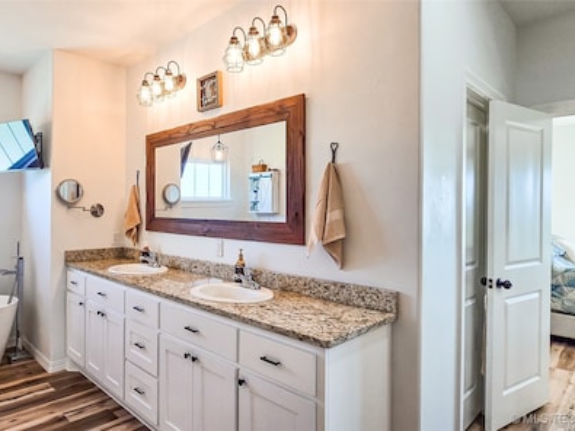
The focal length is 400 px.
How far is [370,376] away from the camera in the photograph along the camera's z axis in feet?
5.70

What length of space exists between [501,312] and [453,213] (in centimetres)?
79

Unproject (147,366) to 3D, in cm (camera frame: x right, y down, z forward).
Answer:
(-81, 87, 219)

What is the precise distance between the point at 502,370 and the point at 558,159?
5.11 meters

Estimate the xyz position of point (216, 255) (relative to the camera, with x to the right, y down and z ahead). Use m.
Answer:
(-0.49, 0.27, 2.60)

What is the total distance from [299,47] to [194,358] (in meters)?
1.71

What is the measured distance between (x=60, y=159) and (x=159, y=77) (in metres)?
1.04

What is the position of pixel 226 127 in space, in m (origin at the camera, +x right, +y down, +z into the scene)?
(-0.40, -0.57, 2.53)

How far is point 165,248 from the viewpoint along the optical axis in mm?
2977

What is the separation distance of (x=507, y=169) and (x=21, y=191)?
12.5 ft

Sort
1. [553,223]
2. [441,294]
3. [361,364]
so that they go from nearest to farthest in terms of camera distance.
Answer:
[361,364] < [441,294] < [553,223]

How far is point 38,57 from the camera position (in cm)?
301

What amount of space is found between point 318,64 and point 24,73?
2.90 metres

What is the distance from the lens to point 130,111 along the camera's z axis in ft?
10.9

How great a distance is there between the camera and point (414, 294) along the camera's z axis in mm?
1802

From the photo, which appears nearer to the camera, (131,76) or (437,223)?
(437,223)

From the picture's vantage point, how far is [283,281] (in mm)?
2222

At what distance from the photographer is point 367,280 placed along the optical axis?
6.31 feet

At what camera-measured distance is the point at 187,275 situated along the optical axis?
2.63 meters

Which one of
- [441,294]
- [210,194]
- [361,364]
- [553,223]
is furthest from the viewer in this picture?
[553,223]

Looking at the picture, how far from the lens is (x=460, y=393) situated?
2199 mm

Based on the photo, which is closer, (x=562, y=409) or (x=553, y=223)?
(x=562, y=409)
